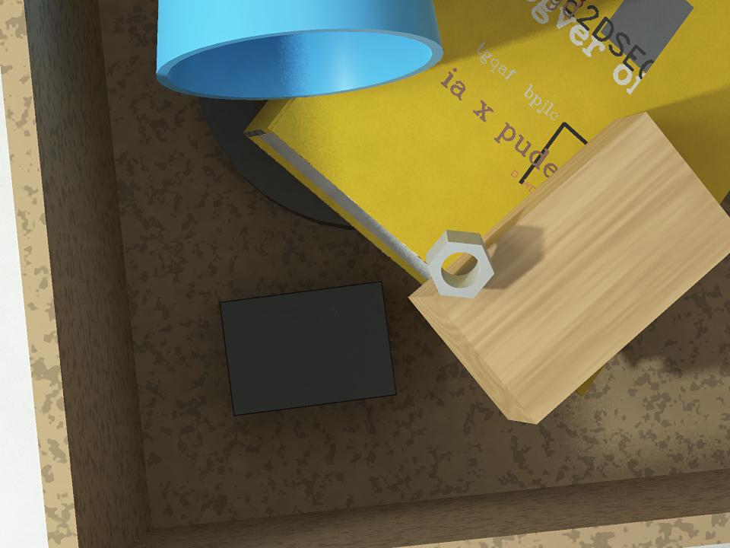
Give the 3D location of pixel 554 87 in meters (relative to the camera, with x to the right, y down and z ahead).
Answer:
(0.055, -0.054, 0.673)

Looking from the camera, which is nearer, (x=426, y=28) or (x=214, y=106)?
(x=426, y=28)

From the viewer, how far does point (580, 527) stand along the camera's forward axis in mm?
566

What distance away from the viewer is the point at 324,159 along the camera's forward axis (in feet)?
2.129

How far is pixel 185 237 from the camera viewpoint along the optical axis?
73.6cm

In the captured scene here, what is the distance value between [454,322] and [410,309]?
3.84 inches

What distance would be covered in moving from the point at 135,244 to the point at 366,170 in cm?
11.3

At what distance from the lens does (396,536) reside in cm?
60.0

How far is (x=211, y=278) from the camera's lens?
28.95 inches

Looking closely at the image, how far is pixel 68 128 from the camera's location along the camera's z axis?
2.074ft

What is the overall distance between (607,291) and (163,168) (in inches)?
6.49

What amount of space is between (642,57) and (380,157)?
0.290ft

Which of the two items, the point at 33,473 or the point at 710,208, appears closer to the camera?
the point at 710,208

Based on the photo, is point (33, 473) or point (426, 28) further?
point (33, 473)

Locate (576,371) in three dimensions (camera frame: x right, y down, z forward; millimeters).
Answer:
(59, 27, 644)

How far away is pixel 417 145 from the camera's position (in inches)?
25.92

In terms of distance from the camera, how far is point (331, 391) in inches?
27.69

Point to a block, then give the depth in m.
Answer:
(581, 269), 0.645 m
